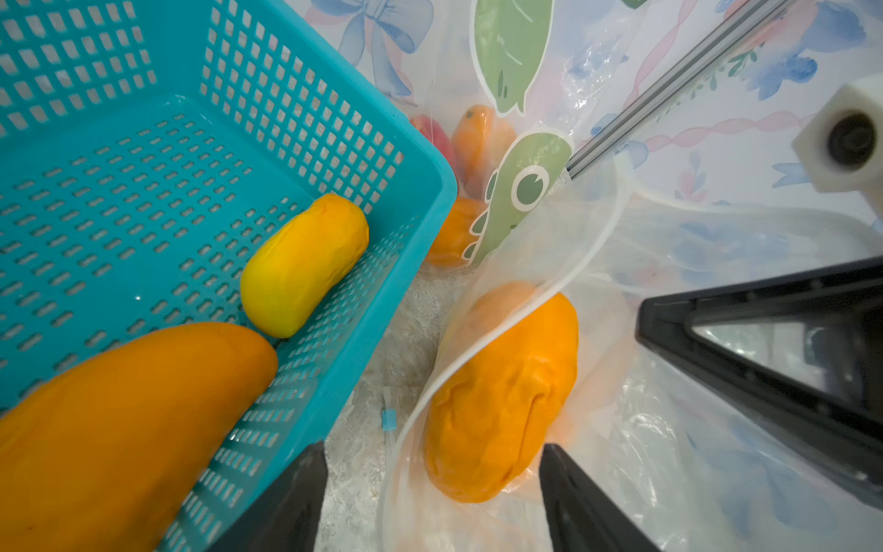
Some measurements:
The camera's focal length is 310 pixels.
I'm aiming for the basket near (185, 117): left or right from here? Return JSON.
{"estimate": "left"}
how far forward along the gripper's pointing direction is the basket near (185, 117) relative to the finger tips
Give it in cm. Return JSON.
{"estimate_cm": 22.5}
